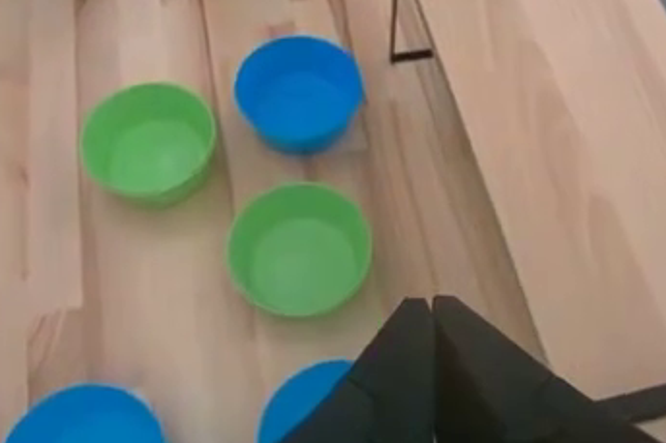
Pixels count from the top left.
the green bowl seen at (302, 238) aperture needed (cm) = 11.9
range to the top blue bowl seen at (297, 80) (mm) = 639
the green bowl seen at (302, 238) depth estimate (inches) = 22.0
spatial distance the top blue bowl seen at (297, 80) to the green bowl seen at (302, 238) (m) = 0.179
